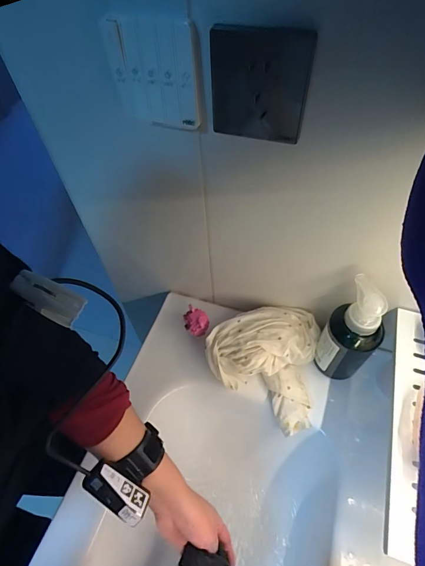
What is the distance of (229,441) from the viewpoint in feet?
1.853

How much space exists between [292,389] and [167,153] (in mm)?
374

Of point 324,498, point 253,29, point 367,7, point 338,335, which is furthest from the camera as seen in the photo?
point 324,498

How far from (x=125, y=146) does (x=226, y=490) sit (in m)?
0.541

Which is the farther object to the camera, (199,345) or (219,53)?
(199,345)

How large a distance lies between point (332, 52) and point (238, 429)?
1.687 feet

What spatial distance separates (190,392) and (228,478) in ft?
0.514

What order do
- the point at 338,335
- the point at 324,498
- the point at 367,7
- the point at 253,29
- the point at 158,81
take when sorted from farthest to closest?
the point at 324,498 > the point at 338,335 > the point at 158,81 > the point at 253,29 > the point at 367,7

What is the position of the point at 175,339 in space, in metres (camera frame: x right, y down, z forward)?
(-0.066, 0.100, 0.608)

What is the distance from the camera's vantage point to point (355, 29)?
0.719 feet

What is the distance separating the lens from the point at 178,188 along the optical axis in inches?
17.53

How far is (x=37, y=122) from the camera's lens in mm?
426

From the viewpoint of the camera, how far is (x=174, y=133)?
0.371 metres

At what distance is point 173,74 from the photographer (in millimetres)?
308

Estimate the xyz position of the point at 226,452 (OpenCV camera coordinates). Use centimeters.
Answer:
(2.4, 27.9, 56.6)

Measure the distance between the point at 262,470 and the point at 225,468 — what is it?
0.061 meters

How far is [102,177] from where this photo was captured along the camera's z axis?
0.474m

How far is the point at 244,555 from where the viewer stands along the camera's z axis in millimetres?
529

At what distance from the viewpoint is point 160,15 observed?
0.290 m

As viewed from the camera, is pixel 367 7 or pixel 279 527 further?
pixel 279 527

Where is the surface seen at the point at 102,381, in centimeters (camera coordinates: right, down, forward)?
(-12.3, 11.0, 38.5)

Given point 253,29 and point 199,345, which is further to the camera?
point 199,345

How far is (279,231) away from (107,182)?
0.813ft
